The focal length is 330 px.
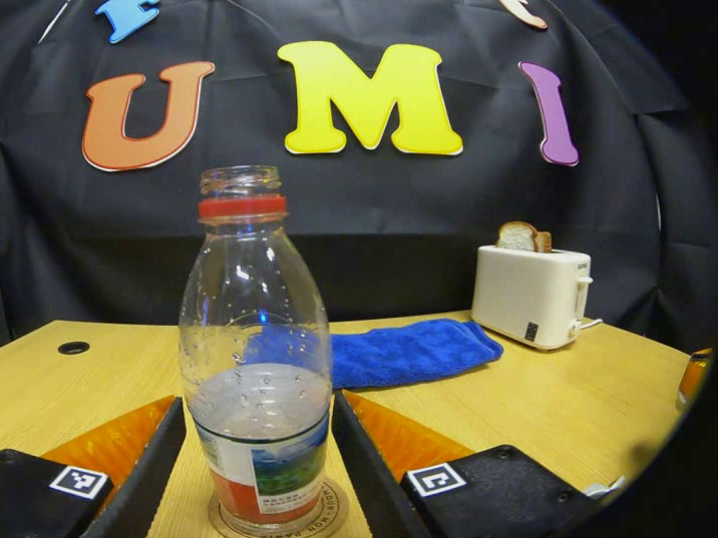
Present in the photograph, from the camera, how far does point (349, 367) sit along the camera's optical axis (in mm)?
339

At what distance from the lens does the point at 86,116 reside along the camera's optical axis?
0.396 m

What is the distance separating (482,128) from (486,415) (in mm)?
571

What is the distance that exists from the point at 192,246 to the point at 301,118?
1.045ft

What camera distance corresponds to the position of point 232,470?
0.312 feet

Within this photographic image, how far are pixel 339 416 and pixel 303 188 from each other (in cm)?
43.7

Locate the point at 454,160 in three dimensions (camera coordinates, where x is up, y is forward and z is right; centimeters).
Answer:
(22.5, 55.6, 19.3)

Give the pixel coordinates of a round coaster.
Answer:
(278,531)

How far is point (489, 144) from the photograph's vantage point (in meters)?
0.569

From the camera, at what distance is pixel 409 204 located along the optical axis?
0.543m

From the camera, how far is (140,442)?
0.081 metres

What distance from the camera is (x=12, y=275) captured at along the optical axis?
368 millimetres

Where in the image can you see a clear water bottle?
(255,376)

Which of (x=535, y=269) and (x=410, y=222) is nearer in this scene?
(x=535, y=269)

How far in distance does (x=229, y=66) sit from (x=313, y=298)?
621 mm

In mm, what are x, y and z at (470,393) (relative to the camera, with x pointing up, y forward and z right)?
(-151, 317, 134)

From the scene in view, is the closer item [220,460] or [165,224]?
[220,460]

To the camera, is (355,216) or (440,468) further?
(355,216)

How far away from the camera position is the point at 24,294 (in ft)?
1.276
